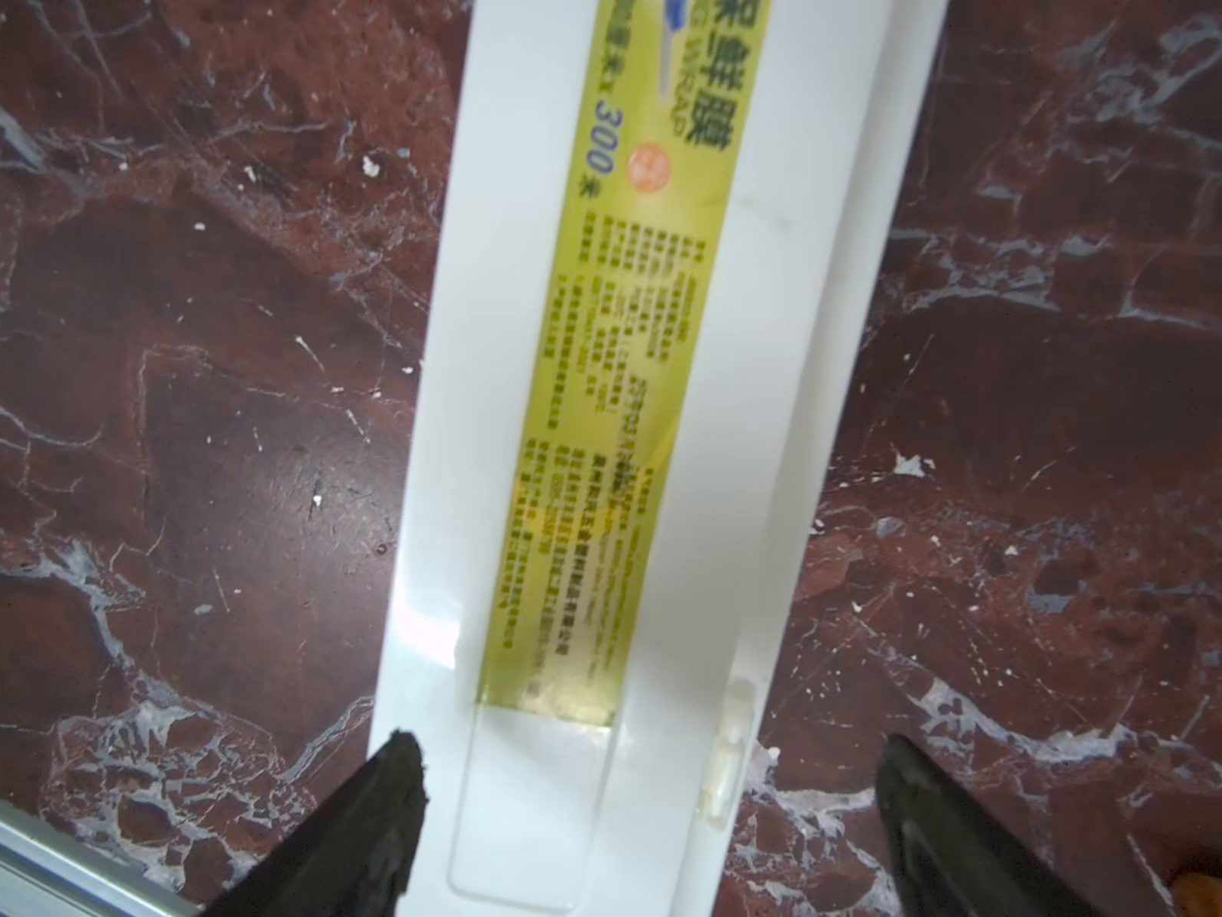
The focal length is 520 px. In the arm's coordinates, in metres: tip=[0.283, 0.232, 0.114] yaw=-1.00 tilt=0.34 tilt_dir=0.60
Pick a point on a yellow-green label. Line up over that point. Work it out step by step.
Yellow-green label: pixel (674, 52)
Where the gripper would land: (651, 693)
Offset right in the image ≈ 0.003 m
Offset up in the image ≈ 0.120 m
Image right, in the arm's axes = (cos(yaw), sin(yaw)) = (cos(-1.00), sin(-1.00)) = (0.540, -0.841)
Image up, in the arm's axes = (-sin(yaw), cos(yaw)) = (0.841, 0.540)
Move = offset right × image right + offset up × image up = 0.003 × (0.540, -0.841) + 0.120 × (0.841, 0.540) = (0.103, 0.062) m
New position = tip + move = (0.283, 0.232) + (0.103, 0.062) = (0.386, 0.294) m
Length of the move = √(0.103² + 0.062²) = 0.120 m
Lined up to begin with (within 0.02 m)? 0.120 ≥ 0.02, so no
